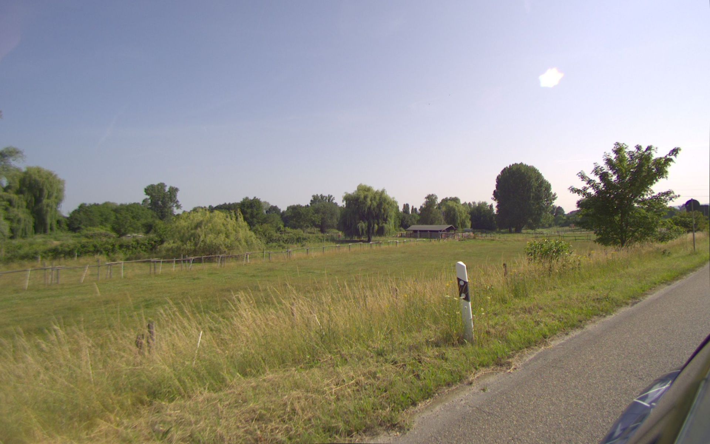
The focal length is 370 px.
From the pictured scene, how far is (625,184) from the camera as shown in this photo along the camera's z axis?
66.4ft

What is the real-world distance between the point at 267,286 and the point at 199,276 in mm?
8784

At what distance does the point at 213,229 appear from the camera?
44.6m

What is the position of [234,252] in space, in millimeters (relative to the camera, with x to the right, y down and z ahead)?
(-13292, 3834, 42127)

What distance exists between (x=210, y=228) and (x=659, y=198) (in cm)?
4338

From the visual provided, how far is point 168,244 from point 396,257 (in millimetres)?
26103

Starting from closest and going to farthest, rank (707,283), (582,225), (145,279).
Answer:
(707,283) → (582,225) → (145,279)

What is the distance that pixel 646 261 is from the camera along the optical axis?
15.8m

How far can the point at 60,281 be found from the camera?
25.0 m

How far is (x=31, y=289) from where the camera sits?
2271 centimetres

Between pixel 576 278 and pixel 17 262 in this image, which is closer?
pixel 576 278

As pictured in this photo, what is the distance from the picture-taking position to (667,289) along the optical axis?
845cm

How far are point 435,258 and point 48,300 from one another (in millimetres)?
32672

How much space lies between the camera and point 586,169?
23.1m

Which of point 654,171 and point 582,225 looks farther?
point 582,225

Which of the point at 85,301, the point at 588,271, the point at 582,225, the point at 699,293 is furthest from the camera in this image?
the point at 582,225

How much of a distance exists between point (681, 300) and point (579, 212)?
63.1 ft

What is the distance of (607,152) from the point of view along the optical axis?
75.0ft

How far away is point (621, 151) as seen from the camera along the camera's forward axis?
69.6 feet

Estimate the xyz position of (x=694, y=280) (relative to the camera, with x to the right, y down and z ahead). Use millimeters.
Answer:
(9122, 1597, 9726)

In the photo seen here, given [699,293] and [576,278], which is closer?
[699,293]

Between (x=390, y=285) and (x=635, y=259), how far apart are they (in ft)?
35.8

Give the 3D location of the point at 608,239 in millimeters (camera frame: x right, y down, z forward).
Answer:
(15059, 1236, 21419)
